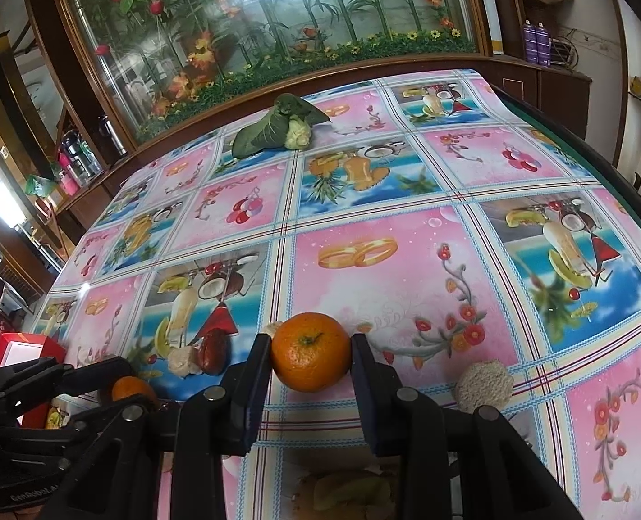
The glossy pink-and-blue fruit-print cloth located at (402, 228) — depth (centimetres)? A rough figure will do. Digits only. 19
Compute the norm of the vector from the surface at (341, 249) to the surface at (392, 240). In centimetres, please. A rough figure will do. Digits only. 4
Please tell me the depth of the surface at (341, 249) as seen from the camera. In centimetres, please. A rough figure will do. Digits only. 19
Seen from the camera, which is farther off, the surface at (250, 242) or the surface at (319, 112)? surface at (319, 112)
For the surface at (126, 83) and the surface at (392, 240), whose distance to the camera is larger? surface at (126, 83)
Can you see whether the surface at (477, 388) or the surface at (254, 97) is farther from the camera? surface at (254, 97)
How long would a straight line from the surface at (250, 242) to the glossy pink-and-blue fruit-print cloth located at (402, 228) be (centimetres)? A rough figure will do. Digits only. 12
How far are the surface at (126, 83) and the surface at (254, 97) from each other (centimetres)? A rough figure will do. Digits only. 73
